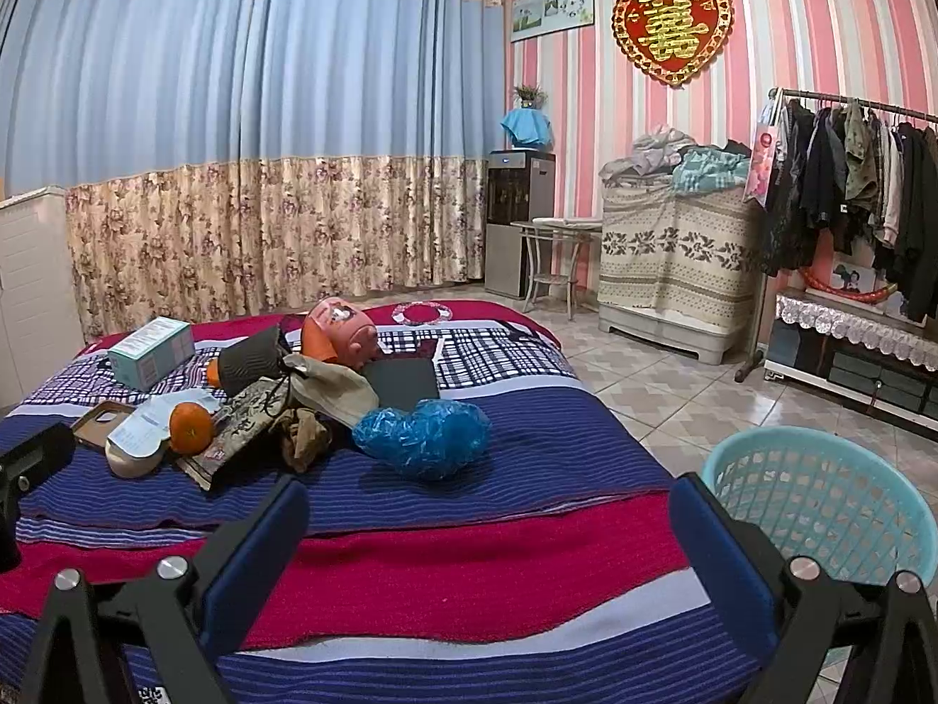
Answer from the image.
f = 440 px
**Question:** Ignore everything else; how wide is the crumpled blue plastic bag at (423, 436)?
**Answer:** 5.9 centimetres.

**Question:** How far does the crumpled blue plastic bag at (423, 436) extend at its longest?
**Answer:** 10.2 centimetres.

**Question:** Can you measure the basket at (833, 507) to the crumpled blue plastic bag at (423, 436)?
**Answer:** 43.5 centimetres.

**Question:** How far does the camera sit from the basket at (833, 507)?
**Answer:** 33.8 centimetres.

